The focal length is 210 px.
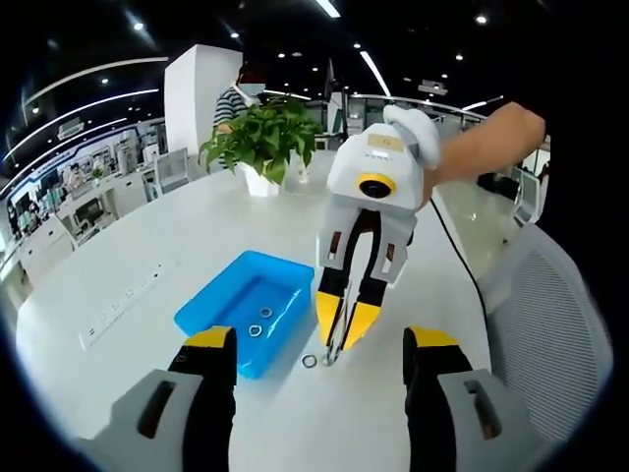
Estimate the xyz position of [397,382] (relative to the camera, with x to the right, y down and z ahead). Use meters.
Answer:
(0.089, 0.165, 0.181)

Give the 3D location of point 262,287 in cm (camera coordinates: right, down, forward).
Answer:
(-8.9, 8.1, 31.7)

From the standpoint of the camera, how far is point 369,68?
3653 millimetres

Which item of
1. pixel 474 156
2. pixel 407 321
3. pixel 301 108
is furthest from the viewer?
pixel 301 108

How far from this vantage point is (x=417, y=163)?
13.6 centimetres

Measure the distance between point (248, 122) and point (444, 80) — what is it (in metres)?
5.497

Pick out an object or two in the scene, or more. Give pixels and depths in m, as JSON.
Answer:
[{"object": "blue container", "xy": [221, 308], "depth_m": 0.267}]

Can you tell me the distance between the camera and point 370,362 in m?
0.209

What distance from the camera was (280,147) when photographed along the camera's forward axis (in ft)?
1.841

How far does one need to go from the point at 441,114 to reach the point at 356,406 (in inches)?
256.11

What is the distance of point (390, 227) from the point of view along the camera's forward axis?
0.175m

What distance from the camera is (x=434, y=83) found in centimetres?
362.7

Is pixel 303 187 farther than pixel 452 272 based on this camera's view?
Yes

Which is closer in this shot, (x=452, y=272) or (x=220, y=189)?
(x=452, y=272)

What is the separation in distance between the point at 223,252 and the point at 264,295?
0.165 m

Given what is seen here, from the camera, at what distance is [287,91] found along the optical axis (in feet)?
15.252

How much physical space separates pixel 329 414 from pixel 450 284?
0.293 m

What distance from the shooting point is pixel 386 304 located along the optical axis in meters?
0.289
